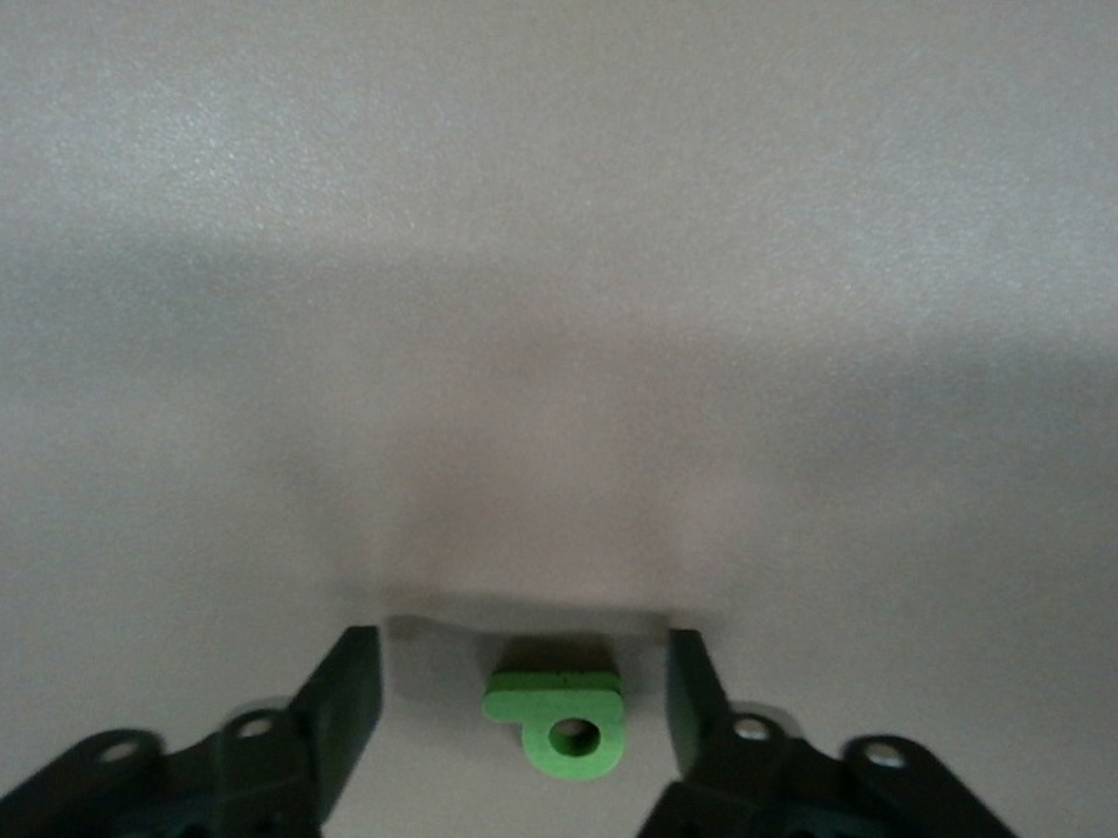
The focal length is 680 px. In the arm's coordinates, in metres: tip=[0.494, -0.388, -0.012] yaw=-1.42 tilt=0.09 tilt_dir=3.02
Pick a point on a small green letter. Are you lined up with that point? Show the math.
Small green letter: pixel (558, 718)
Spot straight below the gripper: (522, 682)
Gap right in the image ≈ 0.010 m
Gap up in the image ≈ -0.002 m
Image right, in the arm's axes = (cos(yaw), sin(yaw)) = (cos(-1.42), sin(-1.42)) = (0.150, -0.989)
Image up, in the arm's axes = (-sin(yaw), cos(yaw)) = (0.989, 0.150)
Move = gap right × image right + gap up × image up = 0.010 × (0.150, -0.989) + (-0.002) × (0.989, 0.150) = (0.000, -0.010) m
New position = tip + move = (0.494, -0.388) + (0.000, -0.010) = (0.494, -0.398) m
Distance to move = √(0.000² + (-0.010)²) = 0.010 m
Lined up (within 0.02 m)? 0.010 < 0.02, so yes
